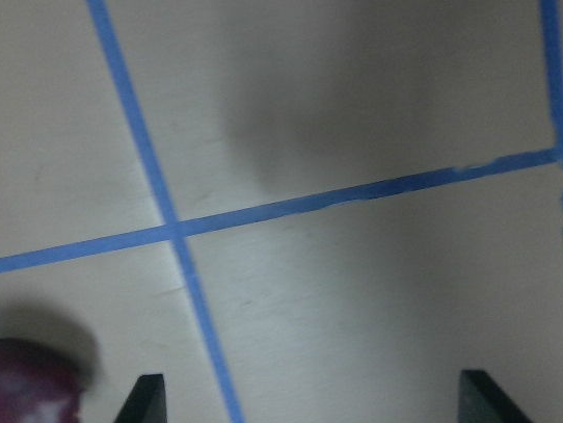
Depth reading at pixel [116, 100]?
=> 27.2 cm
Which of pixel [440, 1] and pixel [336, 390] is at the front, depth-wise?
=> pixel [440, 1]
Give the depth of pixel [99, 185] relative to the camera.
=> 28.8 cm
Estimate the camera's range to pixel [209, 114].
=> 27.5 cm
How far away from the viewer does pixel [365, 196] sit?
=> 29.0 cm
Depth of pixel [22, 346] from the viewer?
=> 30.9 cm
